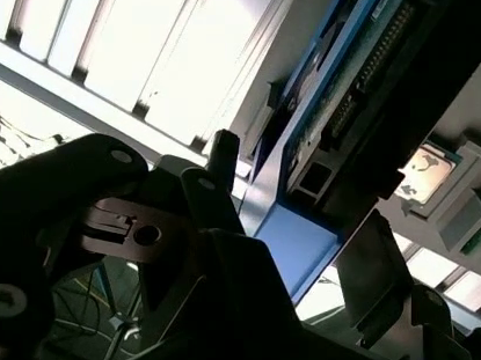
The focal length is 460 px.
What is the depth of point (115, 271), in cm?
142.1
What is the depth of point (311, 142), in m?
0.123
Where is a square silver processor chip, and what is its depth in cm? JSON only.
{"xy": [428, 169], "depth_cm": 26.2}
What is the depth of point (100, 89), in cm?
27.1
